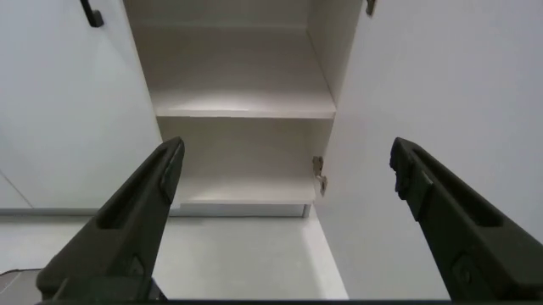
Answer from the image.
Which is more close to camera, the spot at (103, 97) or the spot at (171, 263)?
The spot at (103, 97)
Has the spot at (187, 196) got more than 110 centimetres of space between it and the camera? Yes or no?
No
Is the spot at (534, 122) farther from the camera than the spot at (14, 220)? Yes or no?
No
